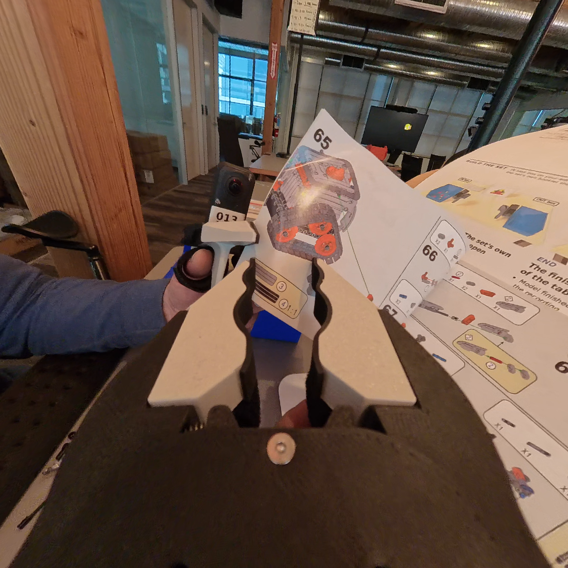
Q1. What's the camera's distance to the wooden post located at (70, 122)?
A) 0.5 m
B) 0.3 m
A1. A

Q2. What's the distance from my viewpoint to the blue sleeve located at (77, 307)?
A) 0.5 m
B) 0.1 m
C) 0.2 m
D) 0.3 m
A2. D

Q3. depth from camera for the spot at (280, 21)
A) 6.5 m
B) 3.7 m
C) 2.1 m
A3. B

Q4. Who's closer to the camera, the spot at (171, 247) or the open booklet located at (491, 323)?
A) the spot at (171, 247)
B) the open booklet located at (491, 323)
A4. B

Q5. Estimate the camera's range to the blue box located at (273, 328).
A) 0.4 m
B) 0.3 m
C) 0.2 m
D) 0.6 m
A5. A

